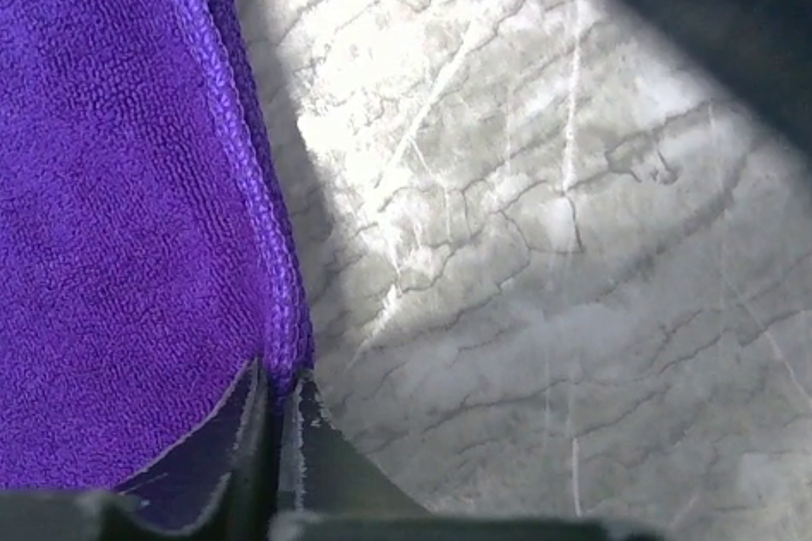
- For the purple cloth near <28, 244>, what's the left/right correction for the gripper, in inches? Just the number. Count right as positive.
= -2.2
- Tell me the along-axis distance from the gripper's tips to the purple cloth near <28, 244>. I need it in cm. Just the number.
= 2.2
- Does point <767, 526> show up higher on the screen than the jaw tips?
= no
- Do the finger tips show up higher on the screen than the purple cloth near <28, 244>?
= no
